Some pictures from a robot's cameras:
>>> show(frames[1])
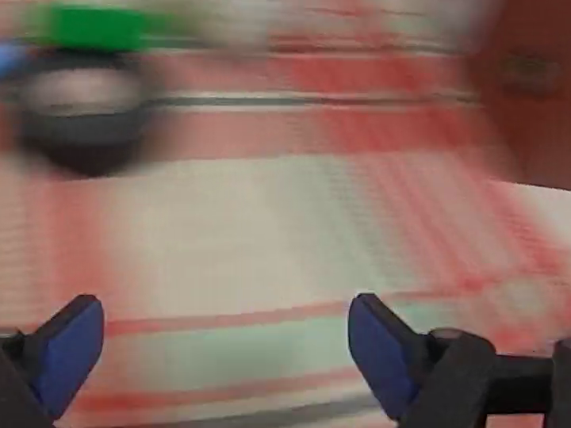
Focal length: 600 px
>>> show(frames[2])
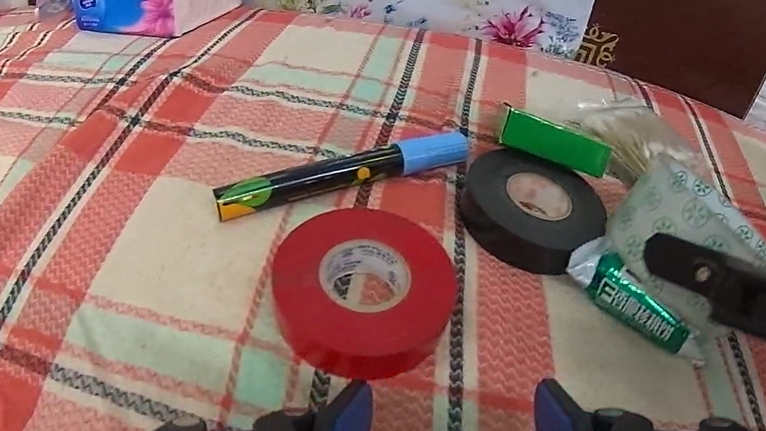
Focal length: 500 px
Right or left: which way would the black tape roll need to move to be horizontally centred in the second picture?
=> Left
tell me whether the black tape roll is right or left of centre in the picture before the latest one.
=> Left
